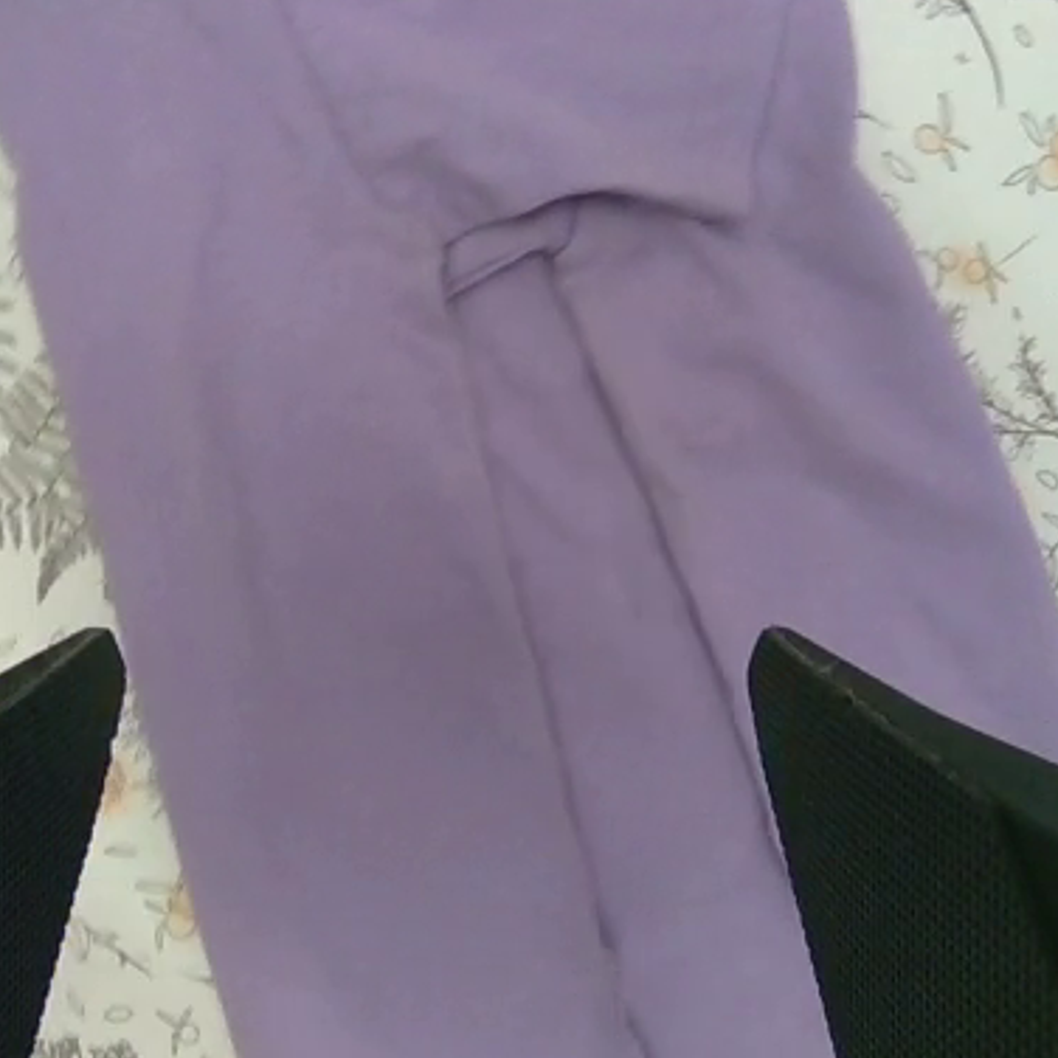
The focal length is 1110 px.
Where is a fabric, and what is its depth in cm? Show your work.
Position in the image: (502, 344)
Endpoints: (112, 568), (950, 348)
Apparent span = √((950 - 112)² + (568 - 348)²) = 866 px
True span ≈ 24.2 cm
Distance = focal length · true span / apparent span = 1110 · 24.2 / 866 = 31.0 cm
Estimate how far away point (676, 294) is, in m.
0.31
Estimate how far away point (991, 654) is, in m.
0.31
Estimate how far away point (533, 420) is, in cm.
31.0
